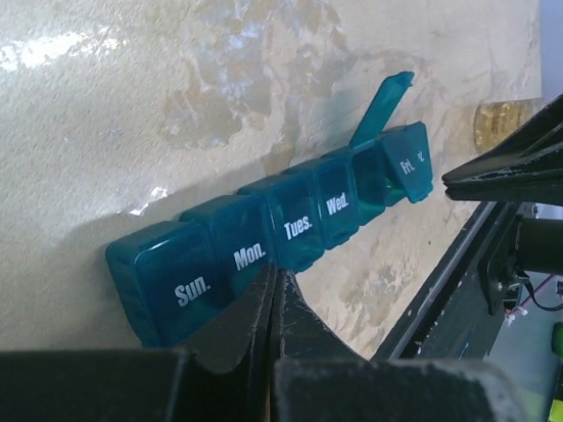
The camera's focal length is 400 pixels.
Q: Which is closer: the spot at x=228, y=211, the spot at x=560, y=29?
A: the spot at x=228, y=211
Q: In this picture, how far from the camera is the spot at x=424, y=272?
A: about 0.313 metres
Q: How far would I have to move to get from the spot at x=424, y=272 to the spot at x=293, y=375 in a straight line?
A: about 0.304 metres
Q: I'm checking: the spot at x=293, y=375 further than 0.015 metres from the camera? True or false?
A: true
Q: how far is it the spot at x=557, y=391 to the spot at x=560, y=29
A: about 0.625 metres
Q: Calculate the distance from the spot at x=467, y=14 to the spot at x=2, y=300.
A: about 0.390 metres
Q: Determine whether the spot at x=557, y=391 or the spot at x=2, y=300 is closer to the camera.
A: the spot at x=2, y=300
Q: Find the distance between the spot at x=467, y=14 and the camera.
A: about 0.344 metres
